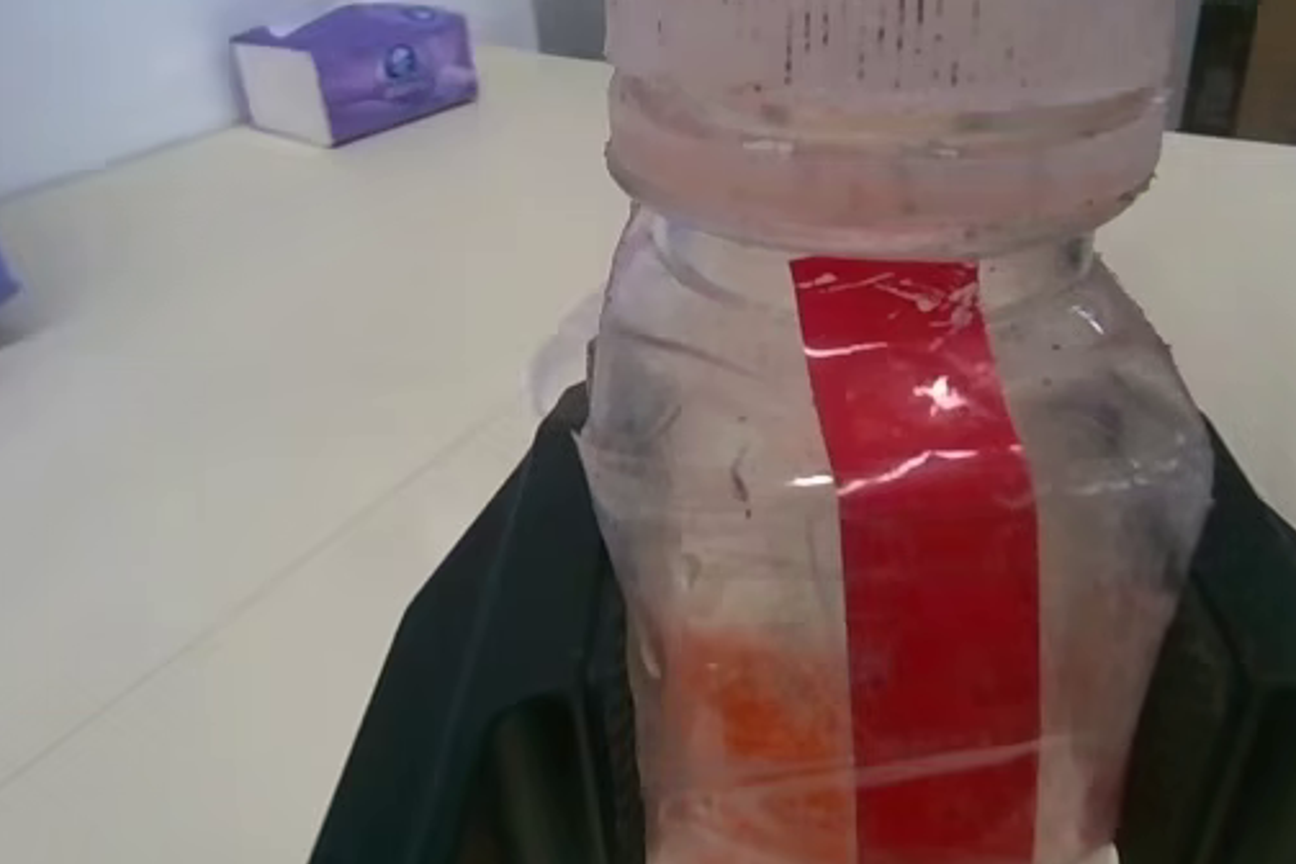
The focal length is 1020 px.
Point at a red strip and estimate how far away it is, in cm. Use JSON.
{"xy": [932, 528], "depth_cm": 5.7}
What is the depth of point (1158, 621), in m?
0.064
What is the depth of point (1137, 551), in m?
0.061
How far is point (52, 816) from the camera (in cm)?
22.3
